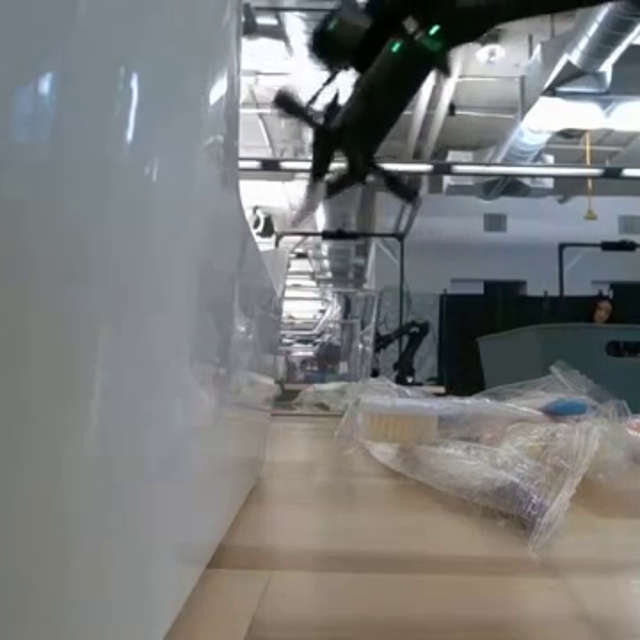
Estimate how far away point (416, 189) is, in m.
0.621
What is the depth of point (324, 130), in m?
0.595
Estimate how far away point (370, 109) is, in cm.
59.1
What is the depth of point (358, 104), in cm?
59.3
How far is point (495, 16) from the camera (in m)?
0.568
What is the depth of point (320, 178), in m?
0.612
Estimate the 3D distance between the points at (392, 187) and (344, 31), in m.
0.172
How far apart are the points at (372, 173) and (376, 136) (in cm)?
4.2
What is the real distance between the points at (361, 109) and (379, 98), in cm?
2.1
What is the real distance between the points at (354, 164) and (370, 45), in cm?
12.3
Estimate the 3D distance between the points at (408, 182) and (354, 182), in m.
0.057
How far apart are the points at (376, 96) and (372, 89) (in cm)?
0.9
